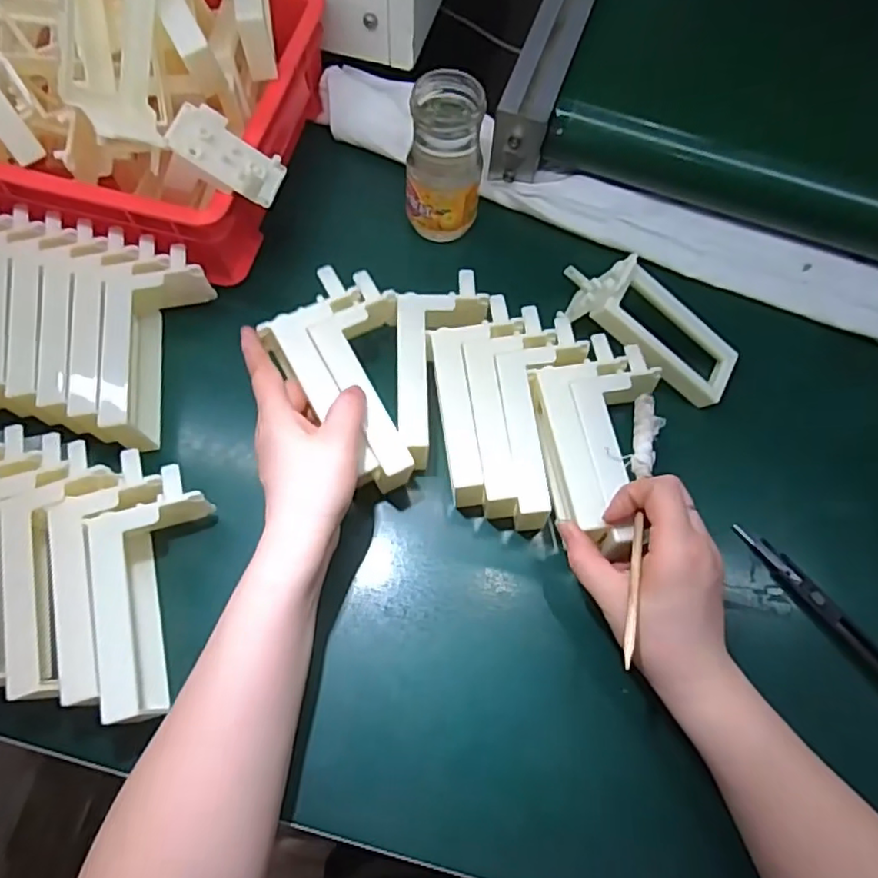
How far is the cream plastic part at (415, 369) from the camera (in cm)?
45.8
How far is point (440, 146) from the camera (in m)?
0.467
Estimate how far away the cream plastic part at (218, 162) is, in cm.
43.9
